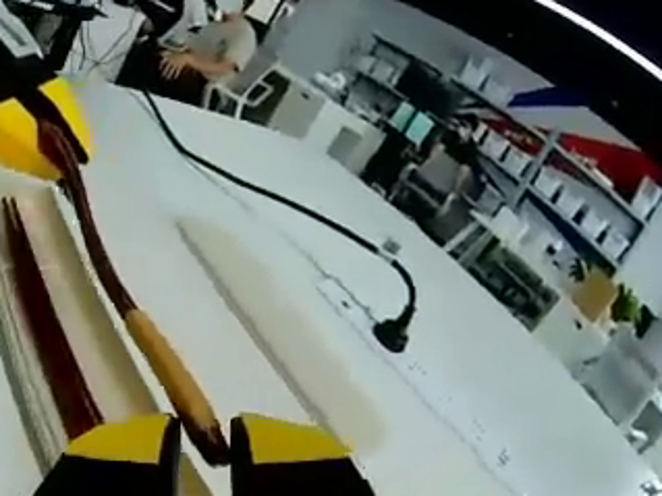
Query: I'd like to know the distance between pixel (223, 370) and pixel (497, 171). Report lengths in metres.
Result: My estimate is 4.80 metres.
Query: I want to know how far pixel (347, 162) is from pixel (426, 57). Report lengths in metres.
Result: Somewhere around 2.07 metres.
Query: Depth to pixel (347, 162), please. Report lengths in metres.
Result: Roughly 3.89 metres.
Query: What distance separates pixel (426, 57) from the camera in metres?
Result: Roughly 4.85 metres.
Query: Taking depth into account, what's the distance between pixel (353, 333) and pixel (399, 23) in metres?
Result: approx 5.36 metres
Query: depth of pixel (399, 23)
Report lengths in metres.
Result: It's about 4.88 metres away.
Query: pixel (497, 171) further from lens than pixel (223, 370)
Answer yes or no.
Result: yes
